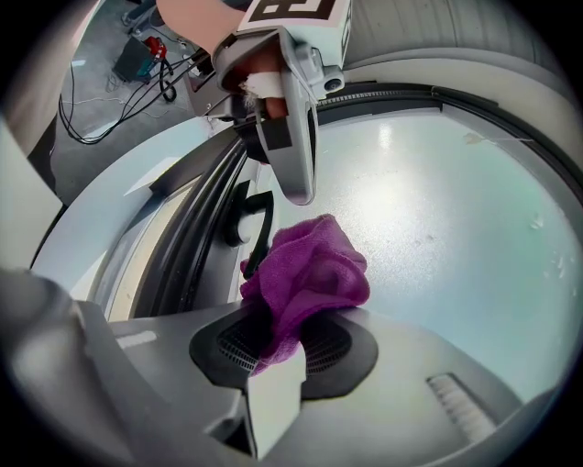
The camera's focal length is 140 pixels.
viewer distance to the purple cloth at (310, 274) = 9 centimeters.
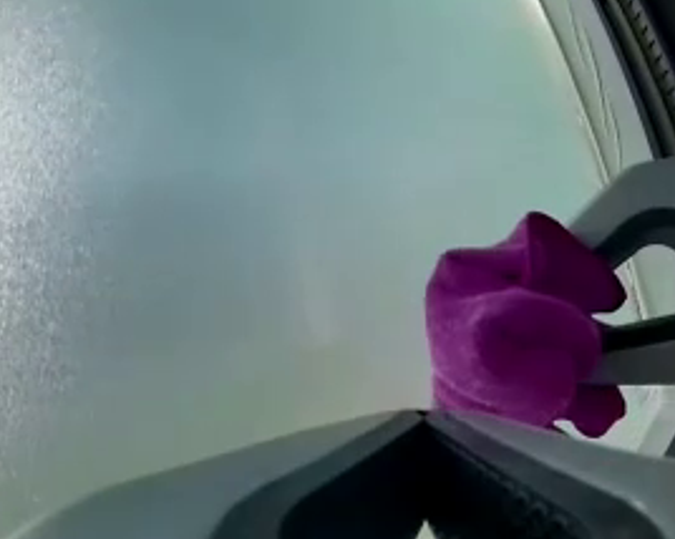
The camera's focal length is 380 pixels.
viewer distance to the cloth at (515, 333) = 13 centimeters.
